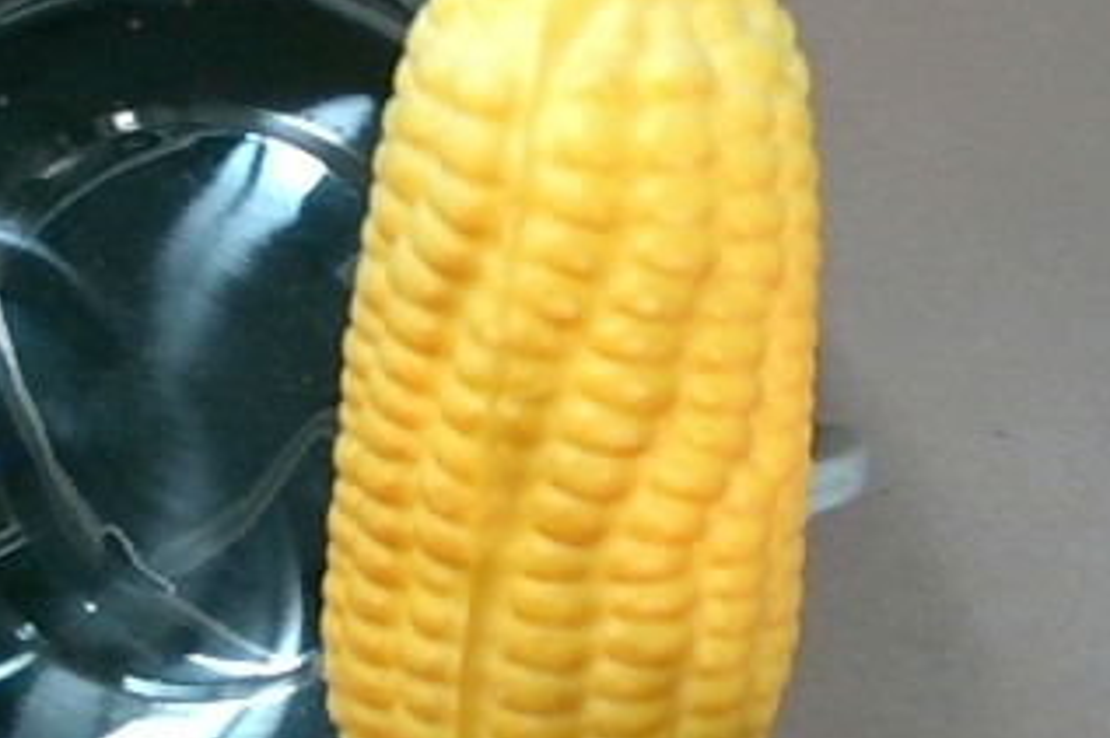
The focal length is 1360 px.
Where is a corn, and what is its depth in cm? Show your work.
Position in the image: (579, 362)
Endpoints: (344, 365), (809, 397)
Apparent size = √((809 − 344)² + (397 − 365)²) = 466 px
Actual size ≈ 4.0 cm
Distance from the camera = focal length × actual size ÷ apparent size = 1360 × 4.0 ÷ 466 = 11.7 cm
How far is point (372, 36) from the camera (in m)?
0.294
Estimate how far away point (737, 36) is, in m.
0.105
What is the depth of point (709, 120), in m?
0.104
